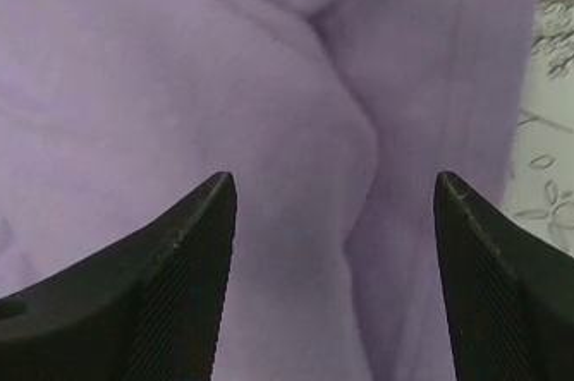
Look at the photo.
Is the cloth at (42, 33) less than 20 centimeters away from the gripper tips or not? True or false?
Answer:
true
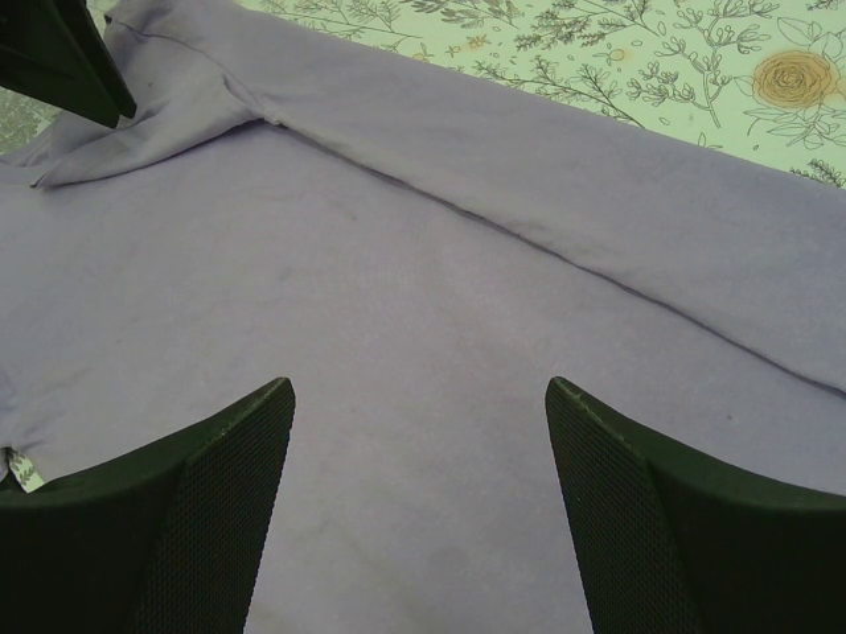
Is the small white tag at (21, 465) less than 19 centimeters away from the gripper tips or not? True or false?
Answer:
false
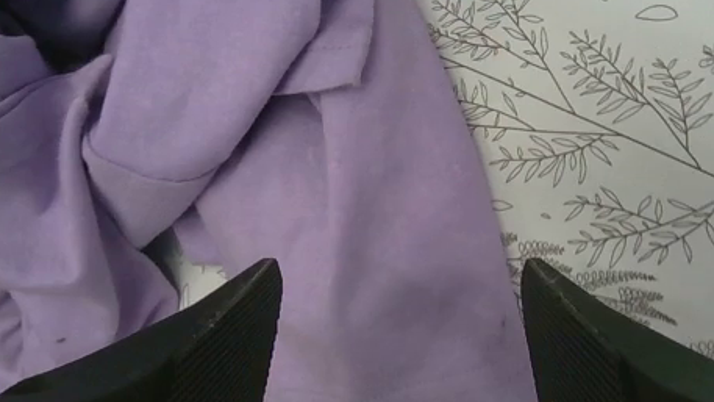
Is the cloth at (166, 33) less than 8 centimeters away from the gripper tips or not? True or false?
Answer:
false
